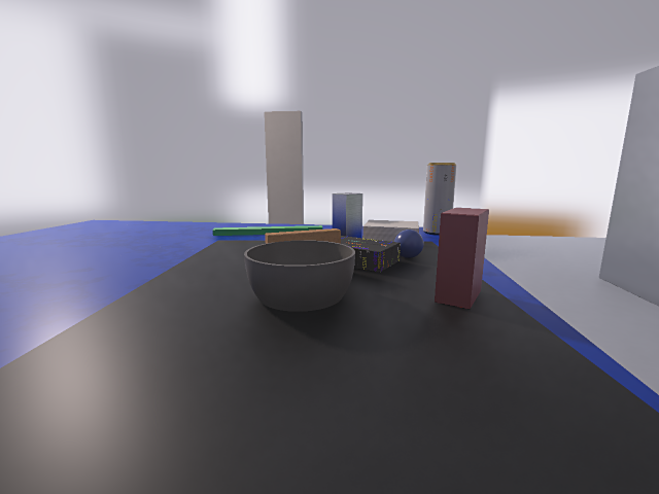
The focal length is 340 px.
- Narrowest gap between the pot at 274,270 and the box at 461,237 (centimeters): 7
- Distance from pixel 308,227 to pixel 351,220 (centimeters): 11
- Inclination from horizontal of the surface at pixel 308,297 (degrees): 70
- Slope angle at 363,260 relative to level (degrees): 90
